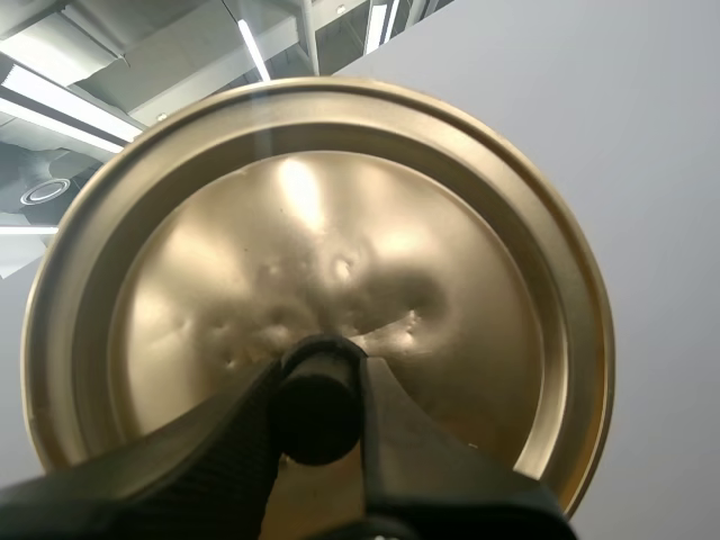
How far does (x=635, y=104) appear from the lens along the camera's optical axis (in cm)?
35.5

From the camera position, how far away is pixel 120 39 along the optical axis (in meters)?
1.627

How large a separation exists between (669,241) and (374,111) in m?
0.319

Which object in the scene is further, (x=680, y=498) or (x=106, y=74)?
(x=106, y=74)

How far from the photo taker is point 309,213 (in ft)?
0.532

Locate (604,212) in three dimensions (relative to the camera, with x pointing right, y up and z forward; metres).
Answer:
(0.193, 0.046, 0.354)

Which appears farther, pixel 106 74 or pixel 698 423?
pixel 106 74

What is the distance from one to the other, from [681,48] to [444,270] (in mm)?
350

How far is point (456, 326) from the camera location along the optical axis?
0.532ft

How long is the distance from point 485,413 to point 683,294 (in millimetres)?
295

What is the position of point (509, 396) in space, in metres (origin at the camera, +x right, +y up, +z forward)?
(0.052, -0.048, 0.162)

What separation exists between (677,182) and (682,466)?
241 mm

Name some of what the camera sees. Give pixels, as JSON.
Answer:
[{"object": "gold lid", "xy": [327, 225]}]

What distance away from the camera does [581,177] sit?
1.158ft

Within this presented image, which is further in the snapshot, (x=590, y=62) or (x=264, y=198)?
(x=590, y=62)

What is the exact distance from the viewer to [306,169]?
162 millimetres

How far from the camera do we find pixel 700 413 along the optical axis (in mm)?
367

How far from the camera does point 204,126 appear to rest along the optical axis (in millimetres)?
156
